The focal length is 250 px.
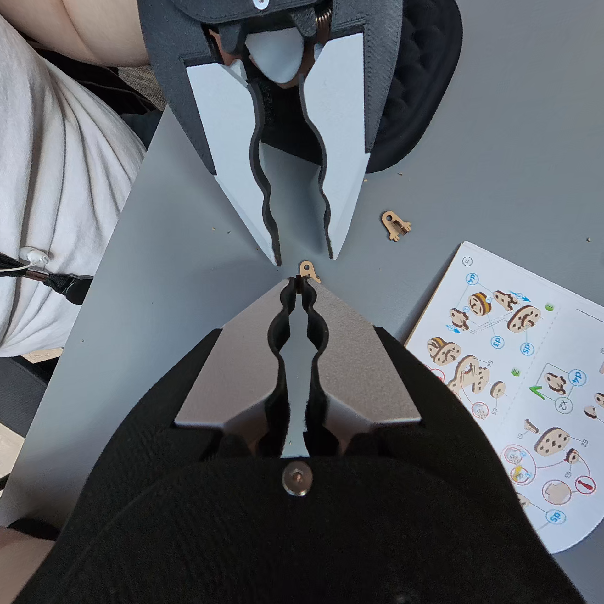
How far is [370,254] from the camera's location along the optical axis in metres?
0.180

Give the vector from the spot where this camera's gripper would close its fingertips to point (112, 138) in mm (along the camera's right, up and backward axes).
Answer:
(-201, 162, -117)

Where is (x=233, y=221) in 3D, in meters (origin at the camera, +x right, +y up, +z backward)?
(-0.053, 0.062, -0.196)

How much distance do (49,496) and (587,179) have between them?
1.551 feet

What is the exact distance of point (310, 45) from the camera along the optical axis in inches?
4.43

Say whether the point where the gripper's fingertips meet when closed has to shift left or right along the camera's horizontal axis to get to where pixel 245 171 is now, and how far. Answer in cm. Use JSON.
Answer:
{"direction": "left", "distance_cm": 2.6}

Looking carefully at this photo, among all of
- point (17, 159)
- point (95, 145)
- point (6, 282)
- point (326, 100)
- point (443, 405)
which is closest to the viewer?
point (443, 405)

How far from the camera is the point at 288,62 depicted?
0.116 m

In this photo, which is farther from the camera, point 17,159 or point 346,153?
point 17,159

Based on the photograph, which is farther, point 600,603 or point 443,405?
point 600,603

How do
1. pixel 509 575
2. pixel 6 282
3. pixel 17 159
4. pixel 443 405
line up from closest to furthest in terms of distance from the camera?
pixel 509 575, pixel 443 405, pixel 17 159, pixel 6 282

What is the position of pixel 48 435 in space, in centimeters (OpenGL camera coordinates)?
(-22.1, -11.7, -22.1)

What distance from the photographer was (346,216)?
0.142 meters

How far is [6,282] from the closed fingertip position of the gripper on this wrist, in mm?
261

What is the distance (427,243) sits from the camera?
0.174 meters

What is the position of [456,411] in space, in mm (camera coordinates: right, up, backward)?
(41, -29, -67)

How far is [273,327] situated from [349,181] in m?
0.083

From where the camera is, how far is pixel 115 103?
0.440 meters

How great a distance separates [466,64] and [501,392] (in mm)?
217

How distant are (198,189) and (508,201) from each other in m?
0.221

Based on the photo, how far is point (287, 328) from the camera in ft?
0.359

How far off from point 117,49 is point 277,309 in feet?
1.041

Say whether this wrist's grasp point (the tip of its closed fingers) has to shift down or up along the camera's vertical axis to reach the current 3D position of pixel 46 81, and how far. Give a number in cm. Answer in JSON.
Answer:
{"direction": "up", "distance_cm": 17.3}

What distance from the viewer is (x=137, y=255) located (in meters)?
0.208

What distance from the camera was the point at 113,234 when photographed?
21.2cm

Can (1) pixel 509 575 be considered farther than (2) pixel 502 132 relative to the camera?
No

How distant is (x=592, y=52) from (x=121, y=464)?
31.1cm
